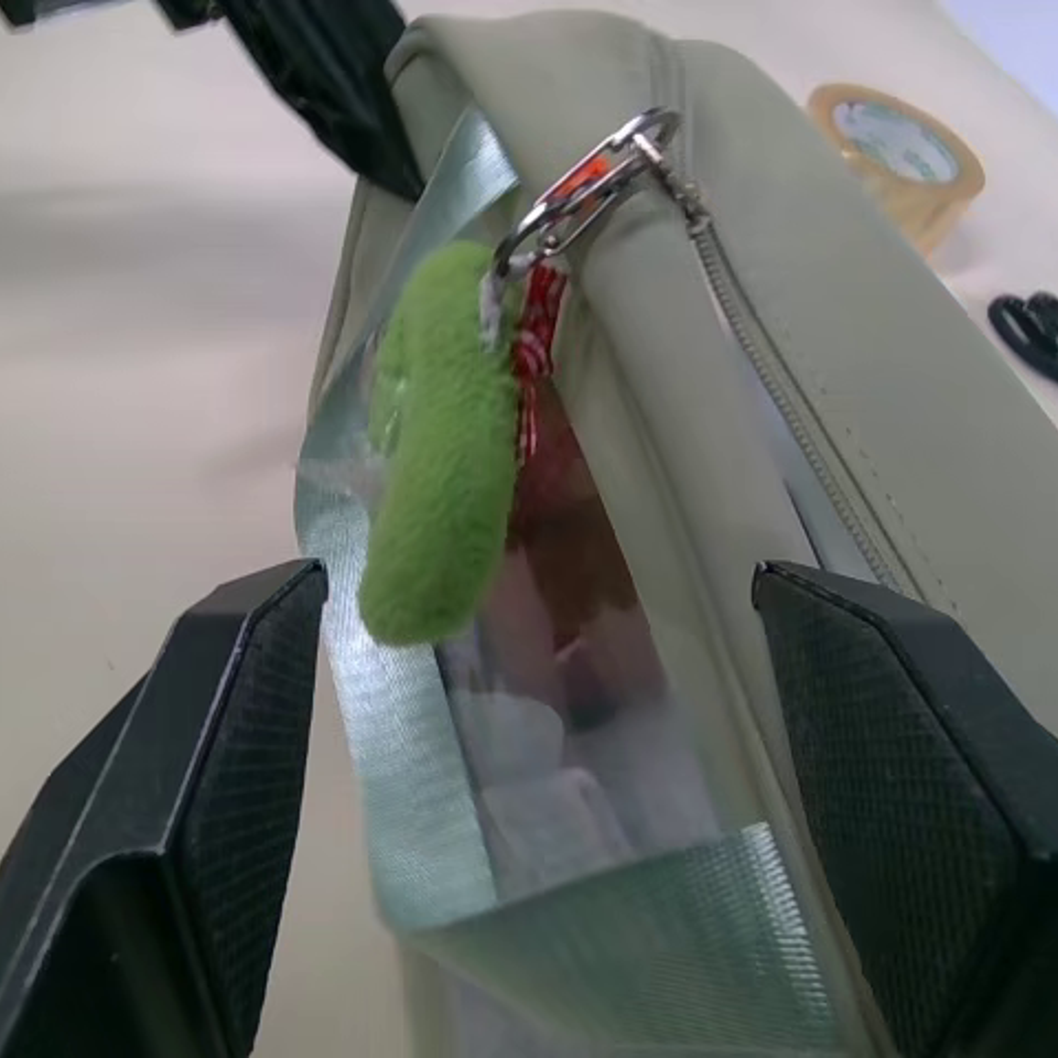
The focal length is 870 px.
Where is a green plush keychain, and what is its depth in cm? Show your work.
Position in the image: (446, 386)
Edges: (432, 640), (455, 244)
Span in pixels = √((455 - 432)² + (640 - 244)²) = 397 px
True span ≈ 6.1 cm
Distance from the camera = focal length · true span / span in pixels = 870 · 6.1 / 397 = 13.4 cm
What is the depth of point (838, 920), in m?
0.085
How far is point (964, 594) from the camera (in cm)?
10.7
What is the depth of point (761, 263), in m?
0.124
